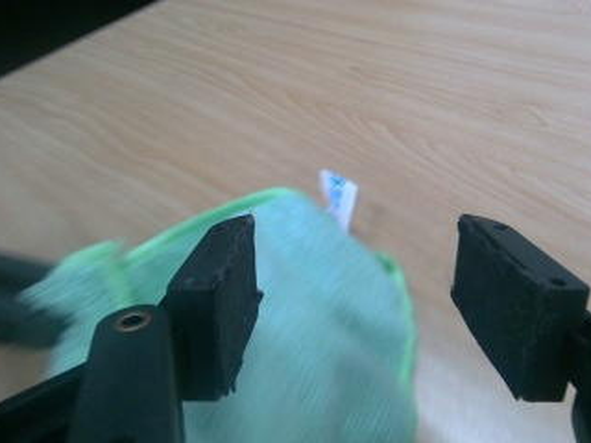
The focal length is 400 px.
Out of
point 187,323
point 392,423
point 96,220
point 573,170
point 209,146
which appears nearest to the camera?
point 187,323

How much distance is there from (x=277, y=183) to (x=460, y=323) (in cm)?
13.4

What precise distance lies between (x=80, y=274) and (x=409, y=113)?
0.219 m

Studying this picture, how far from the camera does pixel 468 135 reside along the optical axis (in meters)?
0.248

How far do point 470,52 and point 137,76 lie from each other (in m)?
0.296

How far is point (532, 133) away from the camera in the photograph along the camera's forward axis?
0.239m

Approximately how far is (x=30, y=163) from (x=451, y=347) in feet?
1.053

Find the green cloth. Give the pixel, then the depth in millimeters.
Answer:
(320,340), 164 millimeters

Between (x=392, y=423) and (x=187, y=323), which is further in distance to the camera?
(x=392, y=423)

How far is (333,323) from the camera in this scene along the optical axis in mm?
170

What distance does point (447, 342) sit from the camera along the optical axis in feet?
0.544

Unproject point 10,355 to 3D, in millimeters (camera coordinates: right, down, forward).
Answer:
(-138, 65, 204)

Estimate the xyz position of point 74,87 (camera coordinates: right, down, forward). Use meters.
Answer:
(-0.206, -0.126, 0.390)

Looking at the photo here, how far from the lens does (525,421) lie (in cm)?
14.1

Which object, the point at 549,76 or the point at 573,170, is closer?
the point at 573,170

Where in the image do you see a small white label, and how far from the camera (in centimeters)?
(338, 196), 23.1 centimeters

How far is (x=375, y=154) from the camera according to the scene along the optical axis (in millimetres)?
252

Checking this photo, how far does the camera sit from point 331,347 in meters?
0.162

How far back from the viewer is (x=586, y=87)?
25.9cm
